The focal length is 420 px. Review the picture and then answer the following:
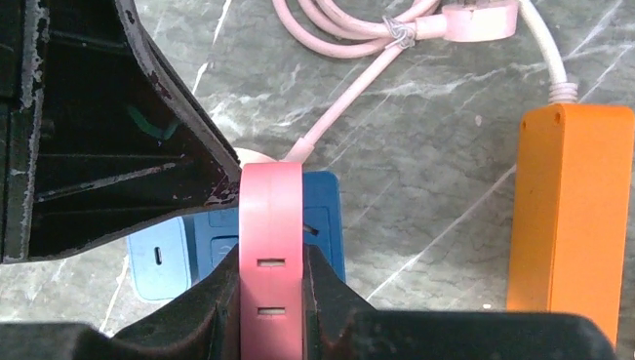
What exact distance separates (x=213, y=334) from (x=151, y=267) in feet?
0.374

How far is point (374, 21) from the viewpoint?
0.249 meters

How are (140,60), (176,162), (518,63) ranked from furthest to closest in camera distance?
1. (518,63)
2. (176,162)
3. (140,60)

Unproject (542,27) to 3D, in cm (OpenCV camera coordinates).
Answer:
(12.3, -8.3, 24.0)

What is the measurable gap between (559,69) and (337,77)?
12.2cm

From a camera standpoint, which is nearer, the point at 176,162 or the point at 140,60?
the point at 140,60

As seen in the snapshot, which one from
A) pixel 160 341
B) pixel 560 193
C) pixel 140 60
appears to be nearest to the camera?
pixel 160 341

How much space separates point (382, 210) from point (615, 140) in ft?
0.379

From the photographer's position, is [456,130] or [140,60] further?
[456,130]

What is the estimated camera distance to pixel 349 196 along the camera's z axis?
25.2 centimetres

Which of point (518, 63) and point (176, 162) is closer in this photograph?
point (176, 162)

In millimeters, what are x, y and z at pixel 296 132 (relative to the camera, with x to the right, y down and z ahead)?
(-13, -28, 253)

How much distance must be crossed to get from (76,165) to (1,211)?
2.1cm

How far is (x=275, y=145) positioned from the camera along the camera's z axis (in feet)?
0.834

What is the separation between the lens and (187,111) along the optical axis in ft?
0.380

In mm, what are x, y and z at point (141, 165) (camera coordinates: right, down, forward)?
(-51, -4, 121)

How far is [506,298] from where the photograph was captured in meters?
0.248

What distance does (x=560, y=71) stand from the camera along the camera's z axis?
0.791ft

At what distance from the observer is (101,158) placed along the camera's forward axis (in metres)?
0.111

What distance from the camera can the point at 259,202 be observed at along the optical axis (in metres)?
0.109

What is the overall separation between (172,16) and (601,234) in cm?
25.8

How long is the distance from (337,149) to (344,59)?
0.053 meters

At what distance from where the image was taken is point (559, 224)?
0.199m
